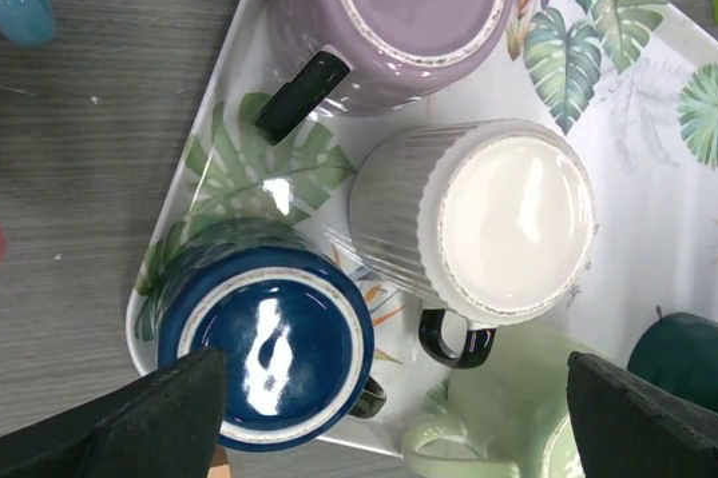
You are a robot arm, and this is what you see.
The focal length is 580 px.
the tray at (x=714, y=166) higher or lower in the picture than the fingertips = higher
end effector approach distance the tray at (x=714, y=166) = 9.5 inches
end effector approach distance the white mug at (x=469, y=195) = 3.4 inches
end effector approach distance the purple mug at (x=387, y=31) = 4.8 inches
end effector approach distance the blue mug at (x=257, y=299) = 2.0 inches
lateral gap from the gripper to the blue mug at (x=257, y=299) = 2.0 inches left
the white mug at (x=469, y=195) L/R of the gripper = right
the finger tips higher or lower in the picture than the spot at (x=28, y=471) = higher
